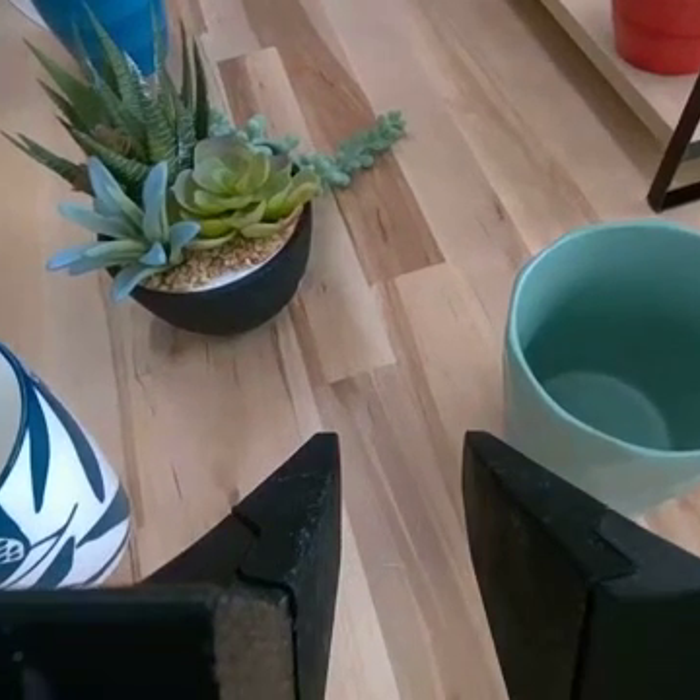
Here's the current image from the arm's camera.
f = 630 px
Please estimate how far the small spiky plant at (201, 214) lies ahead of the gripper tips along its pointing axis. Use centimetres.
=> ~17.6 cm
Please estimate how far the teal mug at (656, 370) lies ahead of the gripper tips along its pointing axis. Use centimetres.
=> ~14.7 cm
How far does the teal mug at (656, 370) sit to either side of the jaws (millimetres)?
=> right 117 mm
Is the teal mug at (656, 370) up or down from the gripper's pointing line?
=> down
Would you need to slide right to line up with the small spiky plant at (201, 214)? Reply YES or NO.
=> NO
